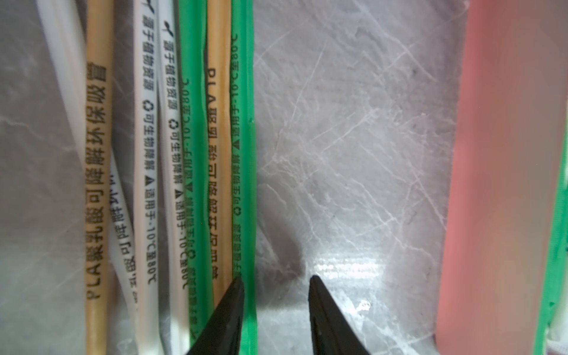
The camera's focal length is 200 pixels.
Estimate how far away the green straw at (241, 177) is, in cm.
9.2
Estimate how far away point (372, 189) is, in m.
0.103
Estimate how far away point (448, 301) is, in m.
0.105
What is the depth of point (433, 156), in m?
0.103
